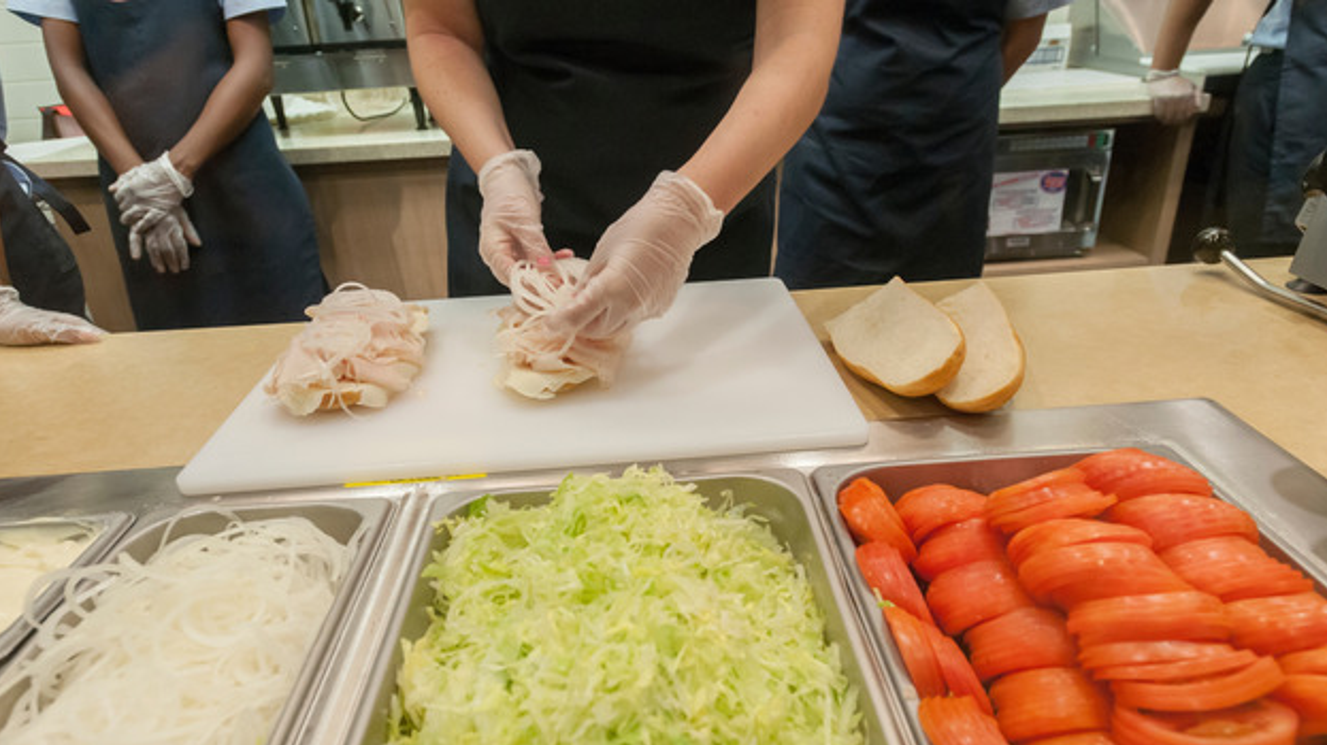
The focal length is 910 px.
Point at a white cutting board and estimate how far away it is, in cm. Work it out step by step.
Pixel: (490, 426)
Opposite edges: (177, 477), (829, 362)
Apparent span = sqrt((829 - 177)^2 + (477 - 362)^2) = 662 px
True span ≈ 45.3 cm
Distance = focal length * true span / apparent span = 910 * 45.3 / 662 = 62.3 cm
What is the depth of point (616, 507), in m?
0.493
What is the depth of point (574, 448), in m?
0.589
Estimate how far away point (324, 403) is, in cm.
62.2
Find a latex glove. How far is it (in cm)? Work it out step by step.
Pixel: (640, 260)
Opposite edges: (576, 335), (701, 190)
Apparent span = sqrt((701 - 576)^2 + (335 - 190)^2) = 191 px
True span ≈ 13.5 cm
Distance = focal length * true span / apparent span = 910 * 13.5 / 191 = 64.3 cm
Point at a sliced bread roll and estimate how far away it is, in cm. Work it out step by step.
Pixel: (899, 341)
Opposite edges: (833, 318), (959, 365)
Apparent span = sqrt((959 - 833)^2 + (365 - 318)^2) = 134 px
True span ≈ 9.7 cm
Distance = focal length * true span / apparent span = 910 * 9.7 / 134 = 65.9 cm
